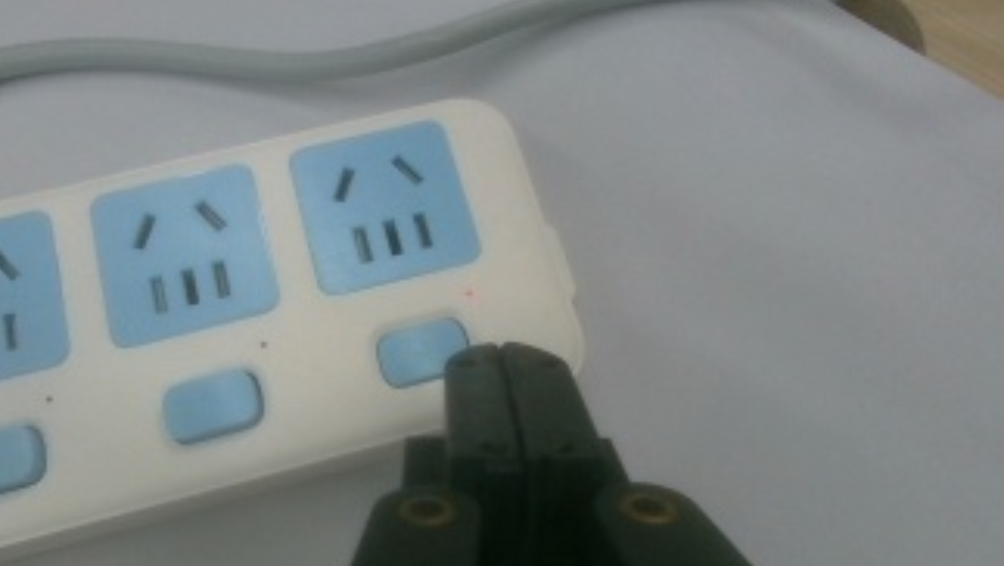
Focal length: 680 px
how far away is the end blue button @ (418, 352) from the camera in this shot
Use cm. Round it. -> 13 centimetres
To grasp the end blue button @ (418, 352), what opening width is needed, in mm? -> 13 millimetres
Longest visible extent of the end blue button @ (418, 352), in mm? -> 19 millimetres
